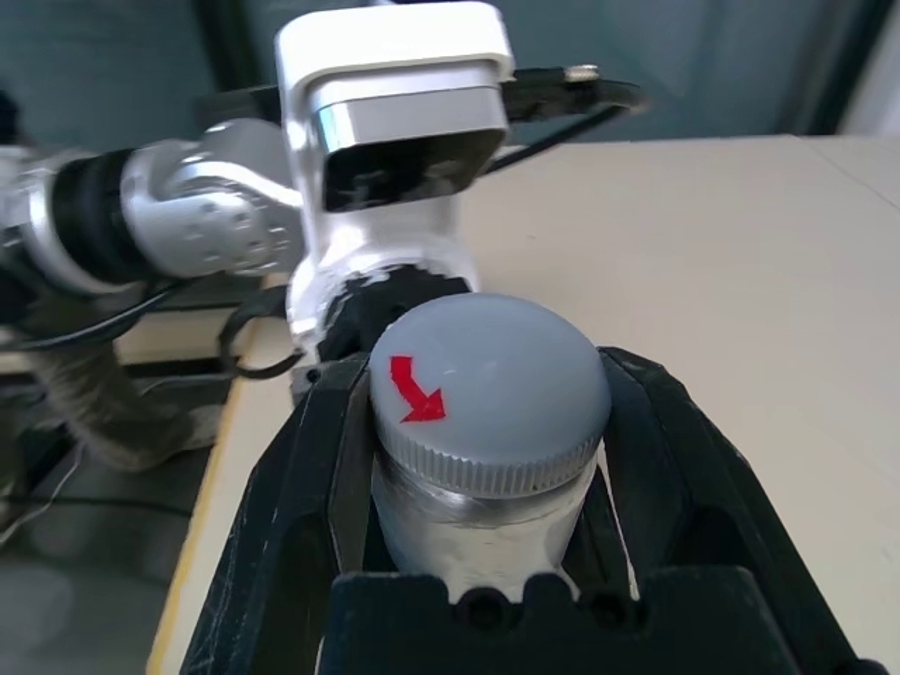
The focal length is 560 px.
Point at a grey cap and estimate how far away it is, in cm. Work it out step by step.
Pixel: (492, 390)
Opposite edges: (371, 395), (609, 395)
Apparent span = 609 - 371 = 238 px
Actual span ≈ 4.7 cm
Distance = focal length * actual span / apparent span = 560 * 4.7 / 238 = 11.1 cm
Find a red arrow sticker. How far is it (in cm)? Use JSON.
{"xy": [426, 407], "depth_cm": 10.4}
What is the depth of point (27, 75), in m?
0.918
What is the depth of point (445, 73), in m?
0.130
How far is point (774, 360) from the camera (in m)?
0.371
